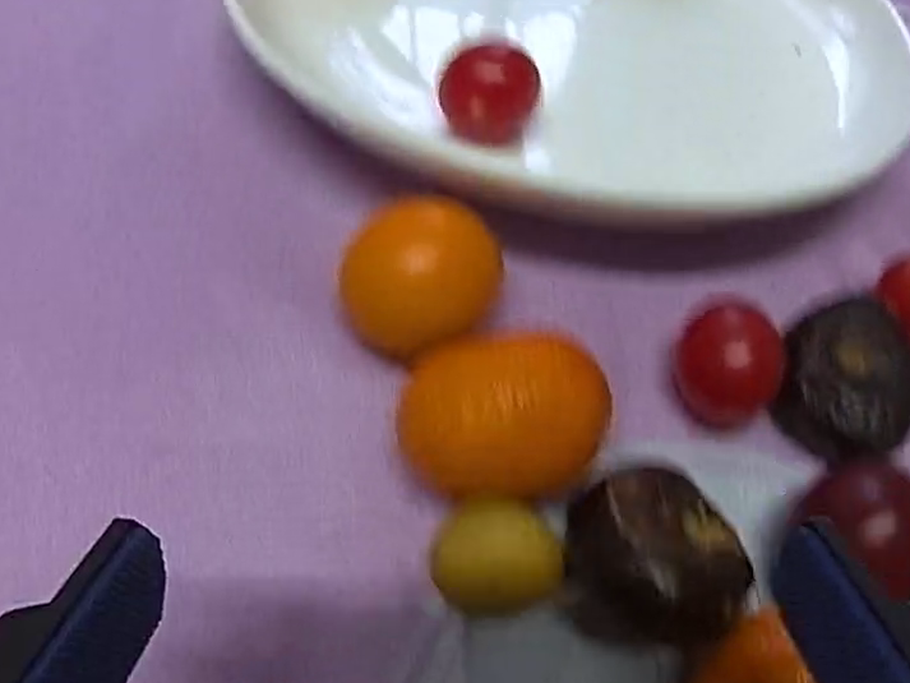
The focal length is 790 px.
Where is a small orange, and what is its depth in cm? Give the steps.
Pixel: (504, 416)
Opposite edges: (397, 416), (610, 416)
Size in the image = 610 - 397 = 213 px
Physical size ≈ 4.3 cm
Depth = focal length * physical size / size in the image = 790 * 4.3 / 213 = 15.9 cm
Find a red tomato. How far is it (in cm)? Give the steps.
Pixel: (731, 352)
Opposite edges: (685, 405), (770, 320)
Size in the image = sqrt((770 - 685)^2 + (405 - 320)^2) = 120 px
Physical size ≈ 2.9 cm
Depth = focal length * physical size / size in the image = 790 * 2.9 / 120 = 19.1 cm
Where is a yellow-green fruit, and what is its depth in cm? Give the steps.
Pixel: (497, 559)
Opposite edges: (430, 557), (563, 557)
Size in the image = 563 - 430 = 133 px
Physical size ≈ 2.6 cm
Depth = focal length * physical size / size in the image = 790 * 2.6 / 133 = 15.4 cm
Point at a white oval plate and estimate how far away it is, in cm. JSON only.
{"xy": [752, 75], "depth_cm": 27.2}
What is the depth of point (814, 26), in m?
0.291
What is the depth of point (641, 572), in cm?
14.1
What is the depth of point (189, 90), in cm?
24.5
